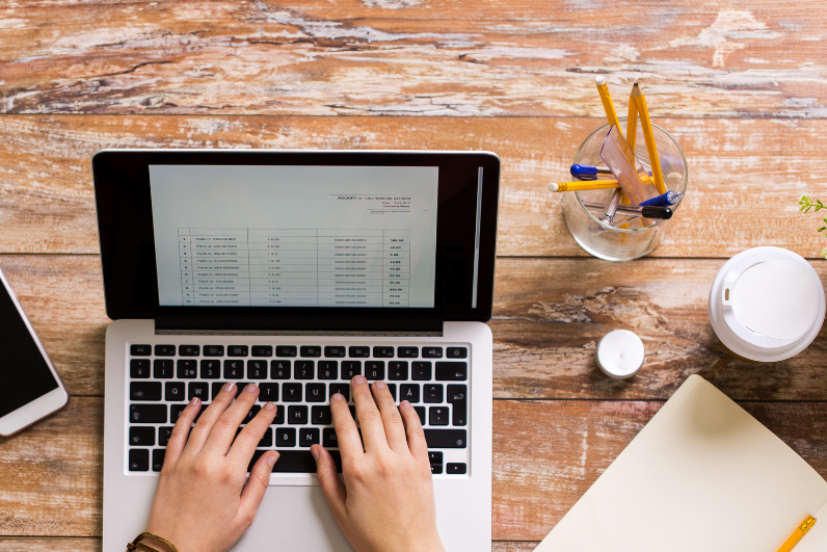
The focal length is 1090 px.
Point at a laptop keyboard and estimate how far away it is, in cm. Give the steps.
Pixel: (296, 395)
Opposite edges: (128, 392), (468, 395)
Apparent size = √((468 - 128)² + (395 - 392)²) = 340 px
Actual size ≈ 27.1 cm
Depth = focal length × actual size / apparent size = 1090 × 27.1 / 340 = 86.9 cm
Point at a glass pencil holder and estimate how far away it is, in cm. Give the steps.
Pixel: (598, 201)
Opposite edges: (588, 253), (667, 132)
Apparent size = √((667 - 588)² + (253 - 132)²) = 145 px
Actual size ≈ 11.4 cm
Depth = focal length × actual size / apparent size = 1090 × 11.4 / 145 = 85.7 cm
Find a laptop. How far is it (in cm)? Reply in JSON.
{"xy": [298, 331], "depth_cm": 86.2}
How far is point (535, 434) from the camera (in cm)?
88.8
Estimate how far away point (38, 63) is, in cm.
90.9
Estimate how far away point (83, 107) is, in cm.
90.7
